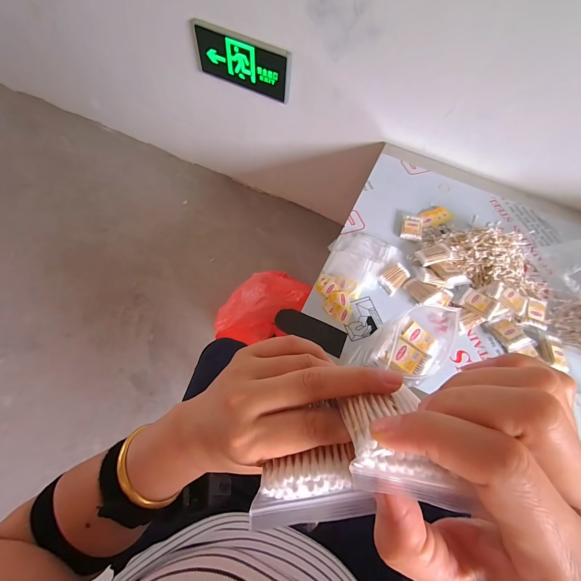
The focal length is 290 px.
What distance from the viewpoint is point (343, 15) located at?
78.1 centimetres

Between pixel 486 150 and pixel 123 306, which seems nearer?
pixel 486 150

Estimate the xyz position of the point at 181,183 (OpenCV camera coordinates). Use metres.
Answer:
(-0.545, -0.535, 1.473)

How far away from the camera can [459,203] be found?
2.920 feet

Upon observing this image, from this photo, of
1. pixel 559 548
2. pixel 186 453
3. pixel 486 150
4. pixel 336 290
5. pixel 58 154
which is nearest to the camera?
pixel 559 548

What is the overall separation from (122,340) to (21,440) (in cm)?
41.0

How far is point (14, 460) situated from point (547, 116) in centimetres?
186.9

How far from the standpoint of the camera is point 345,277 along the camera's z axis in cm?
73.4

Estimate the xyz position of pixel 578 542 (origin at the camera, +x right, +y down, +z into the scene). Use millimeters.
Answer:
(92, 81, 94)

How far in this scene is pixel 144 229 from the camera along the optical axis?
1332mm

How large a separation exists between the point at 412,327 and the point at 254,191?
47.29 inches

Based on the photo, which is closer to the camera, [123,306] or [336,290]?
[336,290]

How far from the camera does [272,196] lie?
147.8cm

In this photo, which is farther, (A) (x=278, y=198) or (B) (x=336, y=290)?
(A) (x=278, y=198)

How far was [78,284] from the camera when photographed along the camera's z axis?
3.799ft

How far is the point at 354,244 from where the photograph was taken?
0.78m

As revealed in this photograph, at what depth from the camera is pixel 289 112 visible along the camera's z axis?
3.830 ft

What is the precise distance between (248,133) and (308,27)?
50.9cm

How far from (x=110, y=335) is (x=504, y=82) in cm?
145.5

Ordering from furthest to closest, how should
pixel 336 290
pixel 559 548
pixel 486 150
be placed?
pixel 486 150 → pixel 336 290 → pixel 559 548

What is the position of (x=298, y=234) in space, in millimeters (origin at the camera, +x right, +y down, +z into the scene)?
(36, -255, 1336)

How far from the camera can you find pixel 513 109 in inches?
31.72

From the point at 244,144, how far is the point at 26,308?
1.10 metres
